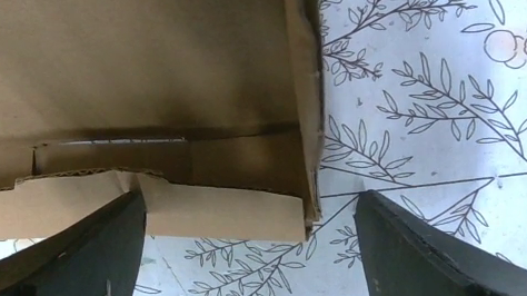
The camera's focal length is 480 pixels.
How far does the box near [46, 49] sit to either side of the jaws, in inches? 2.0 to the left
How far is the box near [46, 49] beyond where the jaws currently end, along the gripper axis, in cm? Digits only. 1.2
